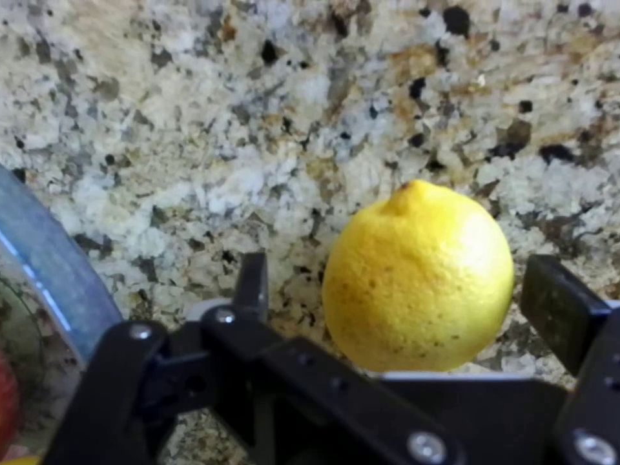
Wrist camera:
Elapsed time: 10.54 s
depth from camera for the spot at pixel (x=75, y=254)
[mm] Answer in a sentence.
From where the picture was taken, the spot at pixel (x=75, y=254) is about 133 mm away.
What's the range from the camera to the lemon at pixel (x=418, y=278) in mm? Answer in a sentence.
Measured from the camera, the lemon at pixel (x=418, y=278) is 140 mm away.
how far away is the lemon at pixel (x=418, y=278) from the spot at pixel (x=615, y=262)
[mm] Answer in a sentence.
The spot at pixel (x=615, y=262) and the lemon at pixel (x=418, y=278) sit about 99 mm from each other.
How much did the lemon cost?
Can't tell from the photo.
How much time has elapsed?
The elapsed time is 10.54 s.
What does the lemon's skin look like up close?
It is yellow and dimpled, with small brownish specks.
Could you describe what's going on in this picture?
A yellow lemon rests on a speckled stone surface, between the black jaws of a gripper. At the left edge there is a curved, bluish-grey rim and part of something red.
